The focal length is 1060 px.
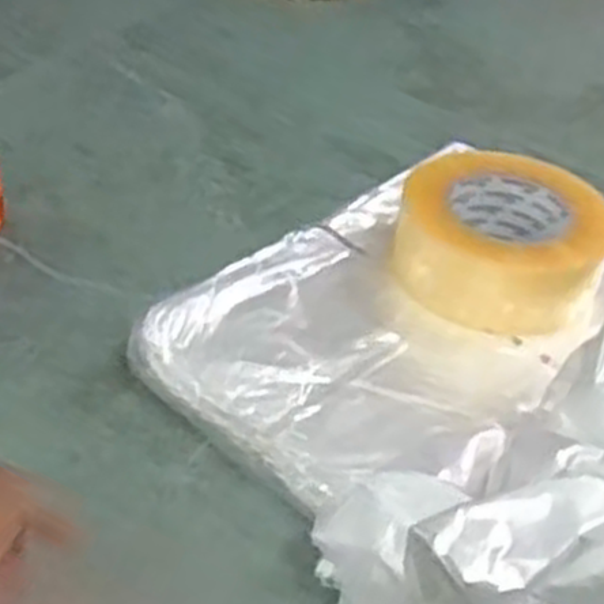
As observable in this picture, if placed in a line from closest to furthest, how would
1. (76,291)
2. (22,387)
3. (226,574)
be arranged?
(226,574)
(22,387)
(76,291)

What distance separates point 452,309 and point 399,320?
0.041 meters

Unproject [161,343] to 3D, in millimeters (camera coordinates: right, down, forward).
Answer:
(-81, 24, 610)

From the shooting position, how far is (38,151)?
83.7 cm

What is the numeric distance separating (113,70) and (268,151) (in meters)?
0.191

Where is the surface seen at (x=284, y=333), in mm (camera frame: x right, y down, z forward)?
(-10, 19, 633)

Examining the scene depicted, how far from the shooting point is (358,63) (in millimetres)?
1002

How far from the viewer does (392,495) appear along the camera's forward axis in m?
0.507

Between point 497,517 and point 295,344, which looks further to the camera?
point 295,344

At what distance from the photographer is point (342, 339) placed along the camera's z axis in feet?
2.096

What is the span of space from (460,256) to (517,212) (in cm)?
7.5

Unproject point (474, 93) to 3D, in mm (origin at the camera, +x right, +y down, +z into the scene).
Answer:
(155, -188, 978)

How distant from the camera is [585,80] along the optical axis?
3.347 ft

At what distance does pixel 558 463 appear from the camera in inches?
18.07

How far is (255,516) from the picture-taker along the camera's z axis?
0.567 m

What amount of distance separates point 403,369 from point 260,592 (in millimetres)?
162

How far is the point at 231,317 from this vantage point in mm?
633

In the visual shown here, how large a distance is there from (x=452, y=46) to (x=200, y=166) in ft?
1.112

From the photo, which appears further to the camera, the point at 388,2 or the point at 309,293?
the point at 388,2

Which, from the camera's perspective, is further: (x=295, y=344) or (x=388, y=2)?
(x=388, y=2)

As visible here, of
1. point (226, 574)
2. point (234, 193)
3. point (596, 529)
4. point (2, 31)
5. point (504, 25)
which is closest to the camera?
point (596, 529)

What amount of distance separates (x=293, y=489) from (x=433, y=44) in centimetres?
61.7

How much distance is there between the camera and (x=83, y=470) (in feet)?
1.898
